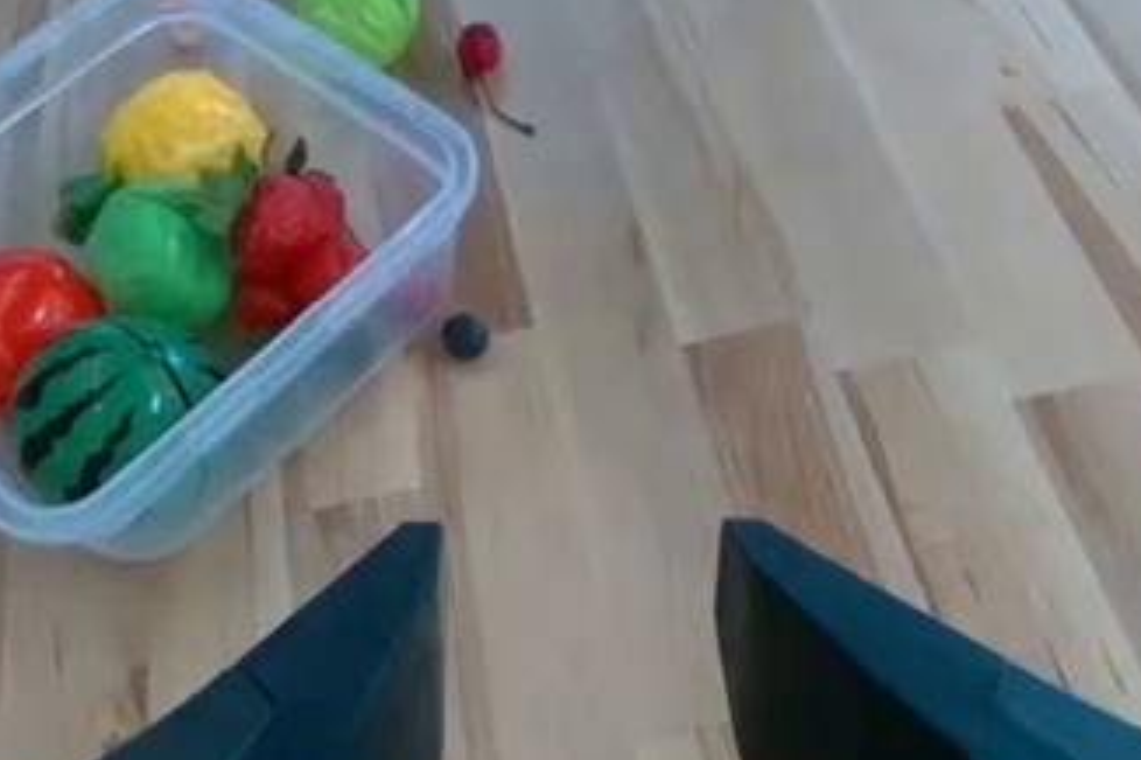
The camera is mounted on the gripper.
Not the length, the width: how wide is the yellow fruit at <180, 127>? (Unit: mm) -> That'd be about 56 mm.
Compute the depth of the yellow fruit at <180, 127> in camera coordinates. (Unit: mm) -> Looks like 391 mm.
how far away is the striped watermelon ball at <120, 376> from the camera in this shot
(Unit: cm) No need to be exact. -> 33 cm, roughly.
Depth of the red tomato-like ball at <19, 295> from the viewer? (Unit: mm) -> It's 351 mm away.
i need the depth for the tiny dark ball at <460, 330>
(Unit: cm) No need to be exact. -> Somewhere near 38 cm.
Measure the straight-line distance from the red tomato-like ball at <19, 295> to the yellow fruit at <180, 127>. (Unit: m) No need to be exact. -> Estimated: 0.08 m.
